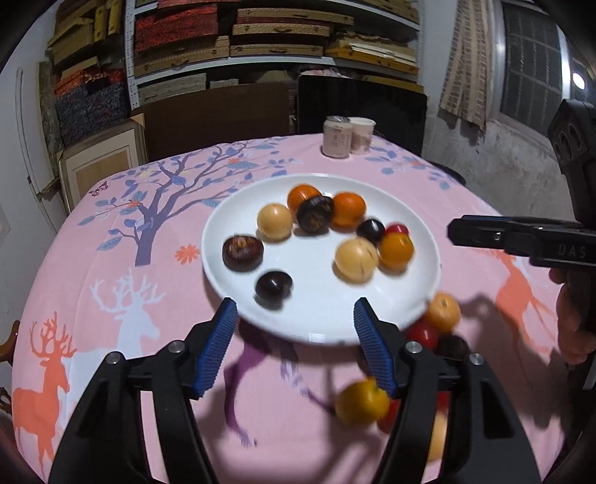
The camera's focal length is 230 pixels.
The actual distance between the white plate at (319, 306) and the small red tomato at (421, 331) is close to 0.09 m.
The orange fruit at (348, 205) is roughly 0.04 m across.
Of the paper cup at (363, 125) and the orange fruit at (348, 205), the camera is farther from the paper cup.
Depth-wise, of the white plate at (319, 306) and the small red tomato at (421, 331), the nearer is the small red tomato.
